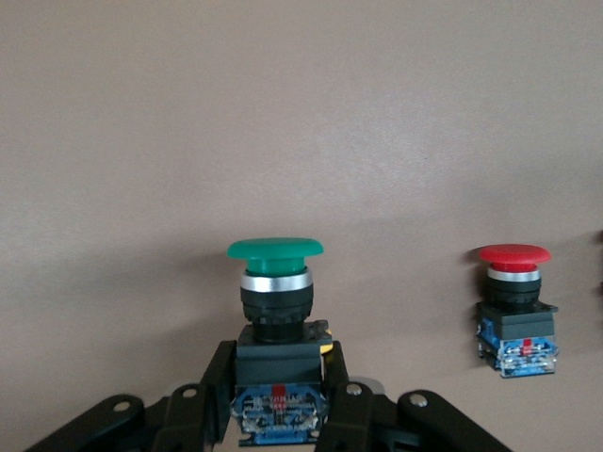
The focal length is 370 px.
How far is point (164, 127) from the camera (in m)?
0.229
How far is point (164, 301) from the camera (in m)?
0.235
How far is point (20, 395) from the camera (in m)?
0.235
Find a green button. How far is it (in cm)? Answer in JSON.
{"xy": [275, 256], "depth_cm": 13.9}
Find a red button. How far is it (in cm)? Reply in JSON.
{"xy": [513, 258], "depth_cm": 21.0}
